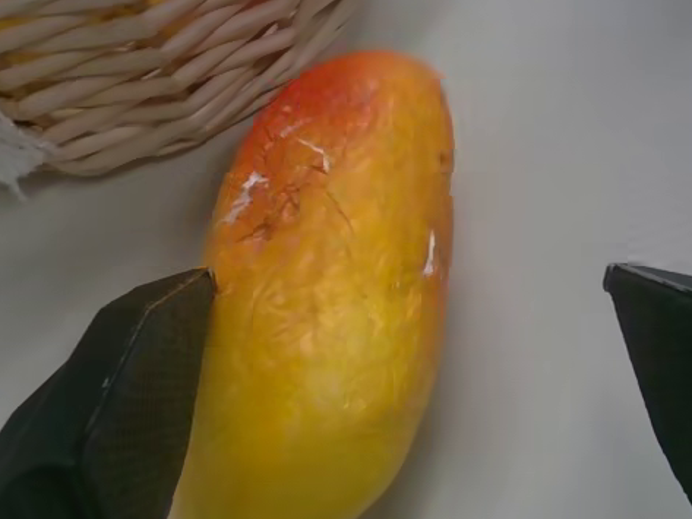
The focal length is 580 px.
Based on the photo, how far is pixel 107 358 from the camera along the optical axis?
0.219ft

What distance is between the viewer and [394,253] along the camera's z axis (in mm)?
104

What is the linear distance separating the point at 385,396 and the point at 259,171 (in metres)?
0.051

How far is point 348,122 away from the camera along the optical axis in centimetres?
11.5

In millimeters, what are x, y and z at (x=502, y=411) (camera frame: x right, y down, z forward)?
(37, 36, 137)

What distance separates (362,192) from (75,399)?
0.061 metres

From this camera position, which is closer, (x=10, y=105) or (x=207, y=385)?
(x=207, y=385)

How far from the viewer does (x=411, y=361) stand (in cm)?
10.0

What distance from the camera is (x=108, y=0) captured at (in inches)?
4.67

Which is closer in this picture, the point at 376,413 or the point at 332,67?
the point at 376,413

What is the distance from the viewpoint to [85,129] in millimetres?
152

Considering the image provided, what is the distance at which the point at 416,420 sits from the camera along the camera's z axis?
0.104 meters

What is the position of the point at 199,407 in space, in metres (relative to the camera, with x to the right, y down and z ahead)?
(-0.025, 0.025, 0.097)

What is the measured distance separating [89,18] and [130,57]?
0.014 metres

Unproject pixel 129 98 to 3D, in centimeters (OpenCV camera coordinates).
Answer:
(-5.6, -4.1, 14.6)

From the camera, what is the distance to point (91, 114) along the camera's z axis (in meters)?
0.150

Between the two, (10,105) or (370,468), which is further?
(10,105)

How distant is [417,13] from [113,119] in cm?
11.5

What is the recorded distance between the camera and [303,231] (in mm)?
103

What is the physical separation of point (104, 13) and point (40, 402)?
0.308ft
